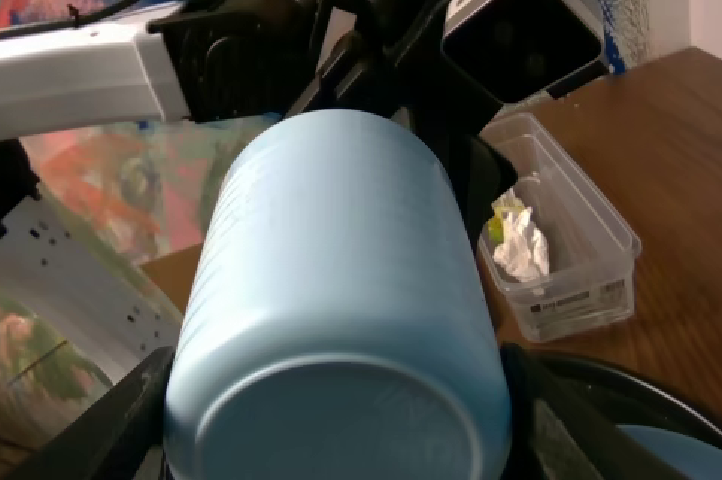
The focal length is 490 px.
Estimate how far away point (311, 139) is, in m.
0.119
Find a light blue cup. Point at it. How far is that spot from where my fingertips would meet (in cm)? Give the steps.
Where the fingertips would meet: at (345, 387), depth ~ 9.5 cm
Light blue cup: at (336, 383), depth ~ 7.6 cm
Ahead = object depth - fingertip depth = 7.6 - 9.5 = -1.9 cm
Right of the fingertips ~ -0.1 cm
Down from the fingertips ~ -0.8 cm
Distance = sqrt(ahead**2 + right**2 + down**2) = sqrt((-1.9)**2 + (-0.1)**2 + (-0.8)**2) = 2.1 cm
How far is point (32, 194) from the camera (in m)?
0.367
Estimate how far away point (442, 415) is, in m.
0.077
